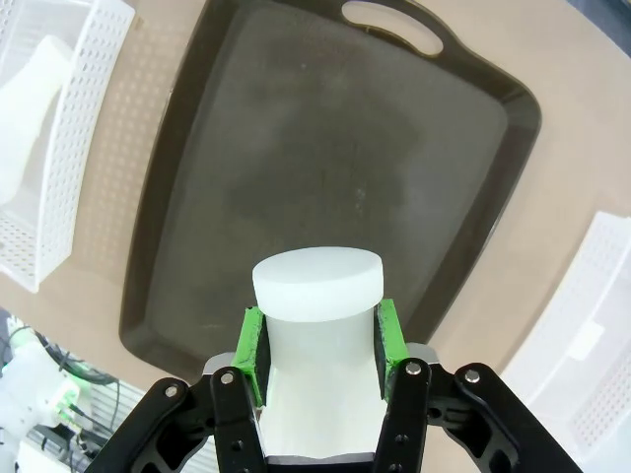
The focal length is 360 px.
What distance is the point at column 390, row 210 from the camera at?
0.303 m.

What is the depth value of the point at column 539, row 70?
0.253 m.

Say how far the point at column 539, row 70 is from the point at column 390, row 210.
0.197 m.

How far away from the viewer does the point at column 461, row 405 sit?
0.093 m.

Okay, the point at column 93, row 406 versus the point at column 533, row 378: which one's closer to the camera?
The point at column 533, row 378.

As seen in the photo, which lies farther from the camera: the point at column 60, row 410 or the point at column 548, row 123?
The point at column 60, row 410.

How long would a straight line from the point at column 60, row 410 to the point at column 461, row 405 be?
0.788 m.

